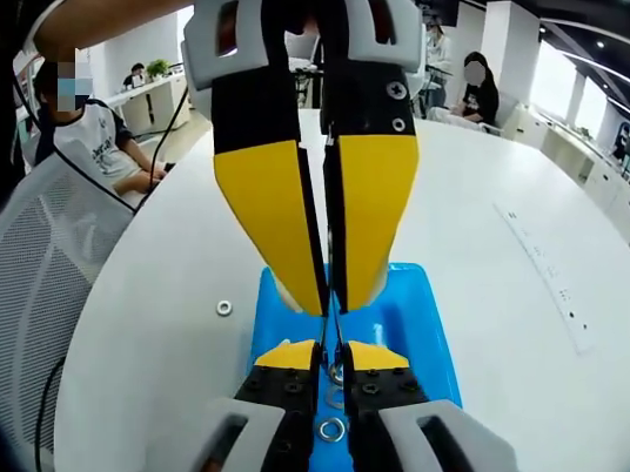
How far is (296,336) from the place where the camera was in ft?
0.617

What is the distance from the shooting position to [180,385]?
150 millimetres

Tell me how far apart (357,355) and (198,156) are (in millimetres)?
469

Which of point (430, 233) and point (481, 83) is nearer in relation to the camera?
point (430, 233)

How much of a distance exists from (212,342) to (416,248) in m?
0.231

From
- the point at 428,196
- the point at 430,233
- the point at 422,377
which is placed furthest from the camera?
the point at 428,196

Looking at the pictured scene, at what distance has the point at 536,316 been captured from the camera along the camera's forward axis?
185 millimetres

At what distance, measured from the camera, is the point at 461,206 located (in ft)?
1.079

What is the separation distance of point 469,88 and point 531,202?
6.259 ft

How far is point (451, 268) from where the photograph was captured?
0.243 metres

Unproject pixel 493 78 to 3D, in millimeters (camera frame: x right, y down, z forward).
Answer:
(1391, -1269, 1293)

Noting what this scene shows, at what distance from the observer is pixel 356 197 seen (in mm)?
60

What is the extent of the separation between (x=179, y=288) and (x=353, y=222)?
0.729ft

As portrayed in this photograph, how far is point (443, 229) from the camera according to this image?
289 millimetres

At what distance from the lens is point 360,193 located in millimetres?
59

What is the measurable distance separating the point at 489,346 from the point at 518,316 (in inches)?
2.43

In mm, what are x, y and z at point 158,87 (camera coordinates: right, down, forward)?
(-2110, -1906, 2338)

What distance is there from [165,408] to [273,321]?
122mm

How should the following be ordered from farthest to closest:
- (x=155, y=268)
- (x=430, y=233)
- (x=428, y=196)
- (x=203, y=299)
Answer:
(x=428, y=196), (x=430, y=233), (x=155, y=268), (x=203, y=299)

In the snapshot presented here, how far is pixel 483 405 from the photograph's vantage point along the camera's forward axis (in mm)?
132

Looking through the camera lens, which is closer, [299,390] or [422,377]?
[299,390]

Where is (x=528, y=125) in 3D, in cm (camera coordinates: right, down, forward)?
(261.0, -138.1, 198.4)

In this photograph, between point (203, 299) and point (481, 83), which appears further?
point (481, 83)
